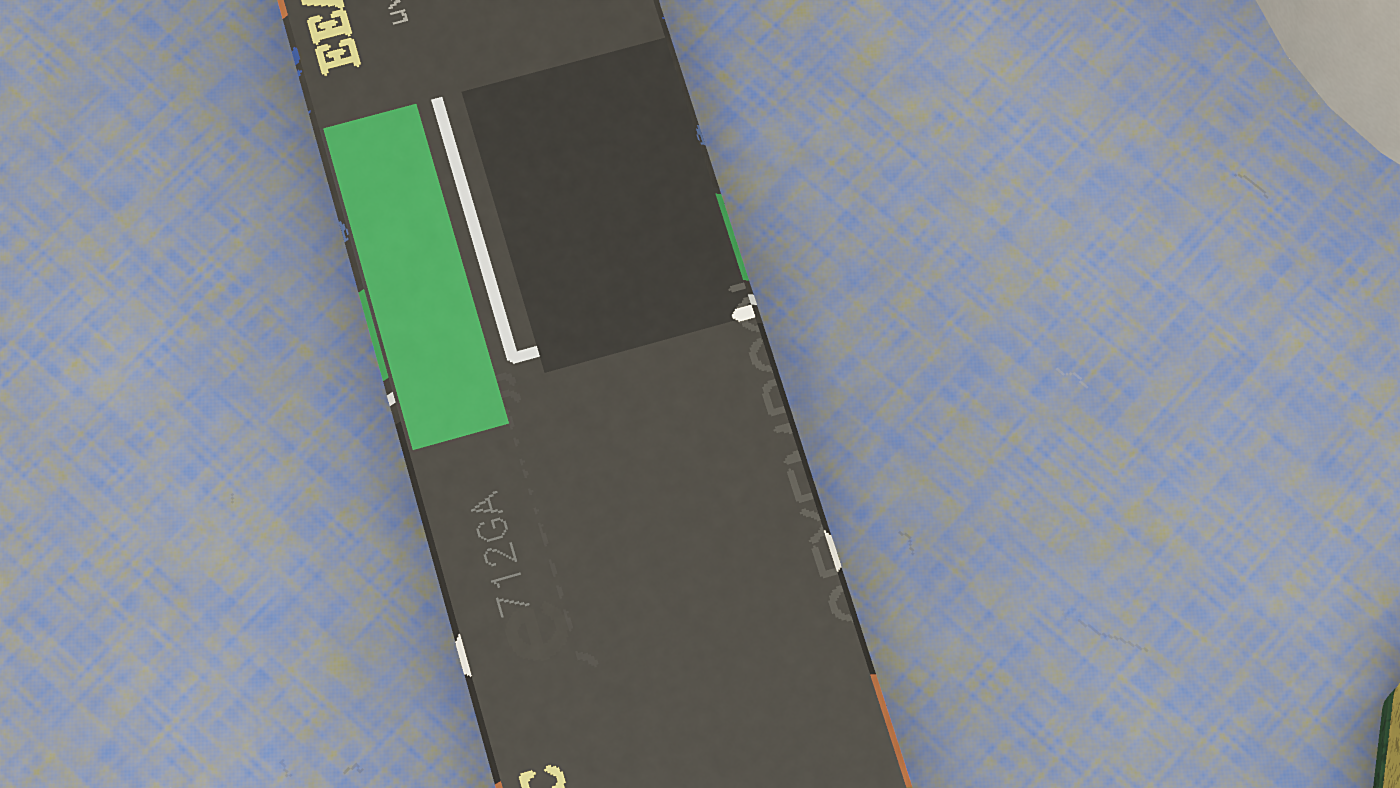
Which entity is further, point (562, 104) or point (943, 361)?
point (943, 361)

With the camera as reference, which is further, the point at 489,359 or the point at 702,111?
the point at 702,111

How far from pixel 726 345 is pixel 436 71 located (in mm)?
53

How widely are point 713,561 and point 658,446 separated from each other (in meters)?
0.016

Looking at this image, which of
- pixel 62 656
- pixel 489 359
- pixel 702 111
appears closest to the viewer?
pixel 489 359

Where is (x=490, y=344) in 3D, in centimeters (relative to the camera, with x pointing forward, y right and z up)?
(38.8, -2.6, 0.6)

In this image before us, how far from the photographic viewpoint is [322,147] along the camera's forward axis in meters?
0.397

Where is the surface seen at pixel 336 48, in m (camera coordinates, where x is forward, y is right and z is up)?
(0.401, -0.047, 0.045)

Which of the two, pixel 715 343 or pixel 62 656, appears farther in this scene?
pixel 62 656

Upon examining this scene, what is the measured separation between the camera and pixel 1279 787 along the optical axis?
0.408m

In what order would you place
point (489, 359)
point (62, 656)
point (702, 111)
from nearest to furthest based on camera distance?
1. point (489, 359)
2. point (62, 656)
3. point (702, 111)

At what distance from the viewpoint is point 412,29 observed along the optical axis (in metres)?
0.402

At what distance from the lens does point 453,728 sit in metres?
0.410

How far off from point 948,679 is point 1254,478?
2.02 inches

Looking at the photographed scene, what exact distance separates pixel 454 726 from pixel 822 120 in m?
0.102

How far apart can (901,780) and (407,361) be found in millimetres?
81

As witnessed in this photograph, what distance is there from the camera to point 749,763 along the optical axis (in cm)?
37.0

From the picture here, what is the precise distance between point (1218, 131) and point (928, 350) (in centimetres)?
5.4

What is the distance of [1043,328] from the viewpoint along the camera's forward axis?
0.429 metres

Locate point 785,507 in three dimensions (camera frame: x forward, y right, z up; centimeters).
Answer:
(38.1, 1.1, -1.4)

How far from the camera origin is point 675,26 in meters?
0.444

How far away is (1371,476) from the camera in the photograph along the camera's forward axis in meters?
0.422

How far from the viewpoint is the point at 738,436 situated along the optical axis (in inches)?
15.11
